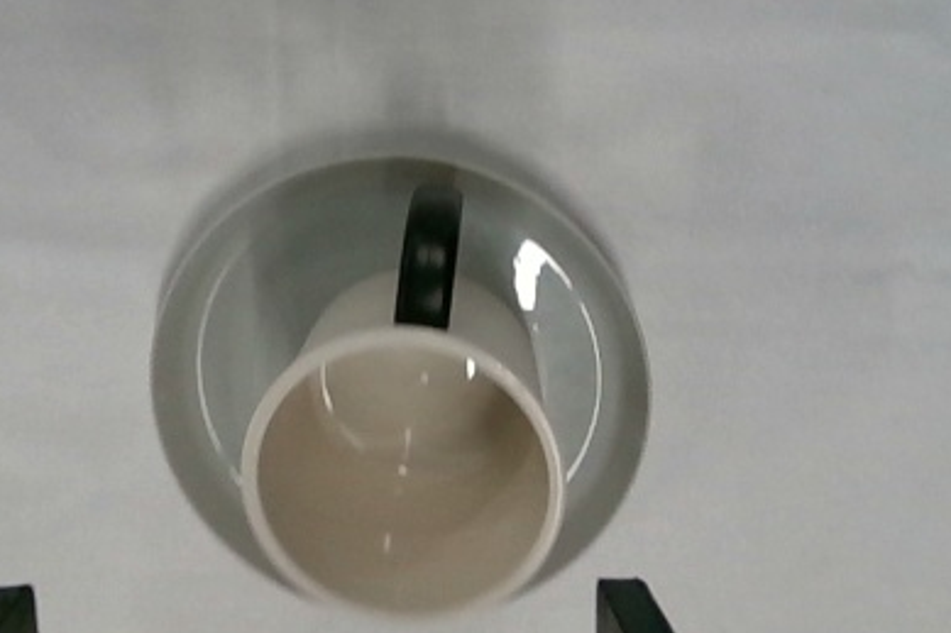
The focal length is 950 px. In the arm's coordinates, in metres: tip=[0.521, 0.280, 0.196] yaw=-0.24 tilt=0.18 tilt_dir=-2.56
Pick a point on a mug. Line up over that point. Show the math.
Mug: at (404, 475)
Going straight down, the gripper lands at: (409, 287)
Offset right in the picture ≈ -0.001 m
Offset up in the picture ≈ -0.070 m
Picture right, in the arm's axes = (cos(yaw), sin(yaw)) = (cos(-0.24), sin(-0.24)) = (0.971, -0.238)
Picture up, in the arm's axes = (-sin(yaw), cos(yaw)) = (0.238, 0.971)
Move = offset right × picture right + offset up × picture up = -0.001 × (0.971, -0.238) + (-0.070) × (0.238, 0.971) = (-0.018, -0.068) m
Goal = tip + move = (0.521, 0.280) + (-0.018, -0.068) = (0.503, 0.212) m
Distance to move = √((-0.018)² + (-0.068)²) = 0.070 m
Already lined up (within 0.02 m)? 0.070 ≥ 0.02, so no
